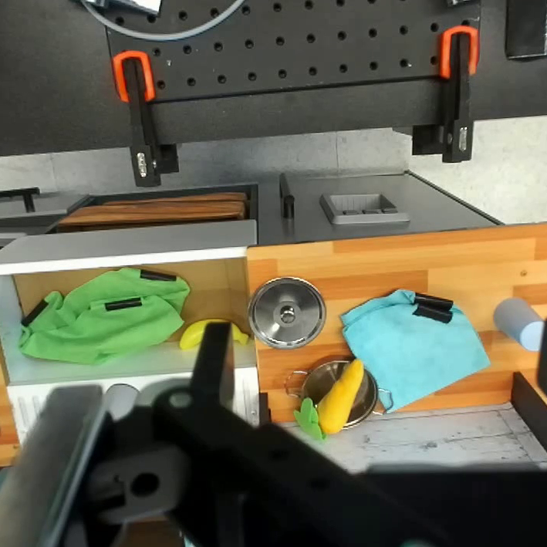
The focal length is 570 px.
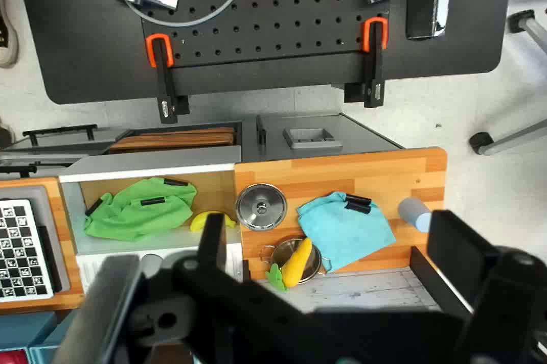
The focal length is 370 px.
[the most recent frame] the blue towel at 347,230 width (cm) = 14.4
